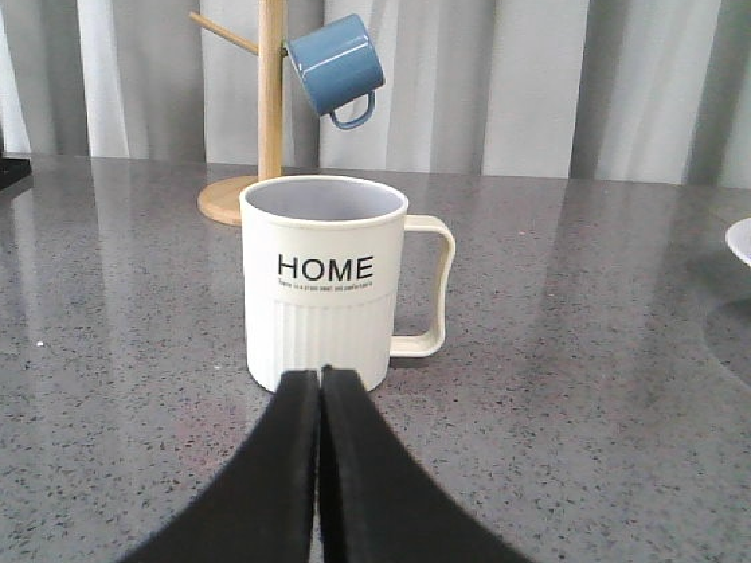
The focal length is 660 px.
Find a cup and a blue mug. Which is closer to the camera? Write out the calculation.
Cup: at (323, 235), depth ≈ 28.6 cm
Blue mug: at (337, 65), depth ≈ 54.0 cm
Compare the depths: 28.6 < 54.0
Closer: cup
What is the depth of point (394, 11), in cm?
67.9
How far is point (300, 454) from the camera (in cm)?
8.4
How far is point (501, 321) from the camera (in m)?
0.41
